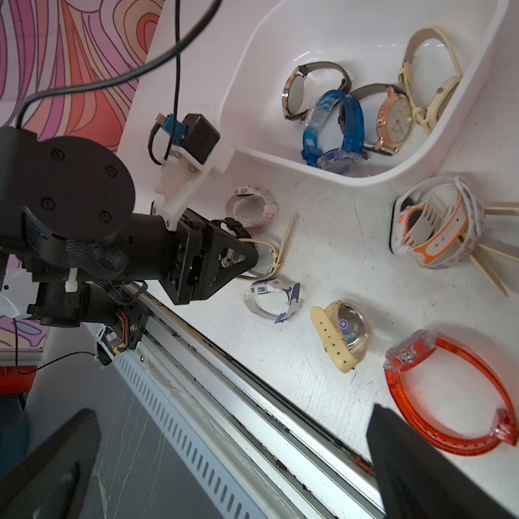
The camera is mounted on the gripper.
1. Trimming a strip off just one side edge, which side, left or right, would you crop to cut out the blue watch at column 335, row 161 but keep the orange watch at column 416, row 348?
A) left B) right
A)
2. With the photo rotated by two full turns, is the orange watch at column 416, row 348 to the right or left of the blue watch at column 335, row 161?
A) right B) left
A)
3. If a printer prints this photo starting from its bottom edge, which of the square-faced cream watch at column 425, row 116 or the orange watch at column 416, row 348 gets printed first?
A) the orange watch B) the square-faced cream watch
A)
